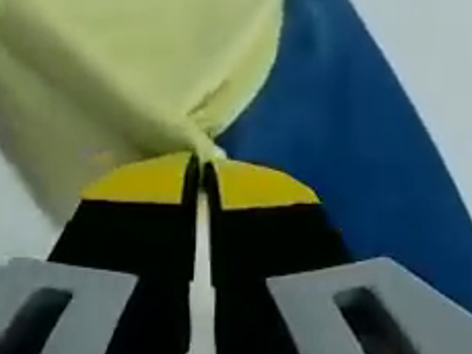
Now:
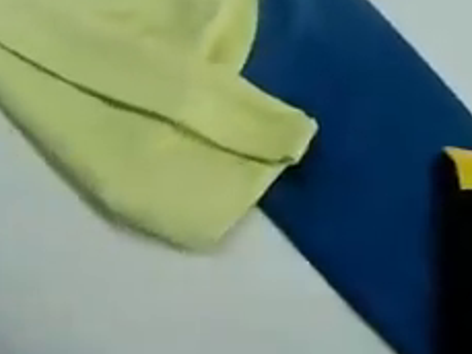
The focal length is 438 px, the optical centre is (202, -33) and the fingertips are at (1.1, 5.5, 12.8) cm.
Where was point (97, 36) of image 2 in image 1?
[115, 34]
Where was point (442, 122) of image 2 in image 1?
[429, 193]
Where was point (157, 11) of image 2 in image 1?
[180, 22]
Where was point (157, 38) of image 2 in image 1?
[175, 50]
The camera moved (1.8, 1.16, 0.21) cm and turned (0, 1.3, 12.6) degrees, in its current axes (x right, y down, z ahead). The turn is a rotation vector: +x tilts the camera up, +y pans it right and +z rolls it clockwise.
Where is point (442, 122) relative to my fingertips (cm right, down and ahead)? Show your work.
In image 1: (429, 193)
Lens distortion: too large to triangulate
Estimated depth ≈ 21.2 cm
Right of the camera ≈ 13.7 cm
Down from the camera ≈ 8.9 cm
Offset = (right, down, depth) − fingertips = (13.7, 8.9, 21.2) − (1.1, 5.5, 12.8) = (12.6, 3.4, 8.4) cm
Between the fingers? no
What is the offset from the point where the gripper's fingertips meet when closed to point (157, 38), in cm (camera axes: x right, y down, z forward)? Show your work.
In image 1: (175, 50)
Lens distortion: small
With the camera's turn undone = (175, 50) rotated by (0, -1.3, -12.6) degrees = (184, 55)
Shift in x = 184 − 157 = 27 px
Pixels from centre = 184 − 202 = -18 px
Depth = (focal length × move right − pixels from centre × move ahead) / shift = (438 × 1.8 − (-18) × 0.21) / 27 = (788.4 − (-3.78)) / 27 = 792.18 / 27 = 29.3 cm
Right of the camera = (x − centre x) × depth / focal length = (157 − 202) × 29.3 / 438 = -3.0 cm
Down from the camera = (y − centre y) × depth / focal length = (38 − (-33)) × 29.3 / 438 = 4.7 cm
Offset = (right, down, depth) − fingertips = (-3.0, 4.7, 29.3) − (1.1, 5.5, 12.8) = (-4.1, -0.8, 16.5) cm
Between the fingers? no
